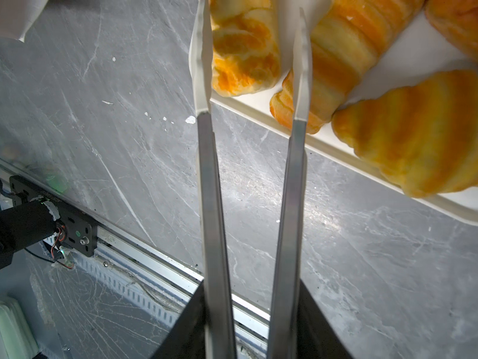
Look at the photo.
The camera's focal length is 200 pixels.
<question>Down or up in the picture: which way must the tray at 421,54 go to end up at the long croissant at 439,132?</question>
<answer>Down.</answer>
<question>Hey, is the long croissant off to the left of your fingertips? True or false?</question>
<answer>False.</answer>
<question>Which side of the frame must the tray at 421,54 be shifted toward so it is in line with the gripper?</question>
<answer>Left.</answer>
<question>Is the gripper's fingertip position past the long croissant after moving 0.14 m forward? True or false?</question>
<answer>True.</answer>
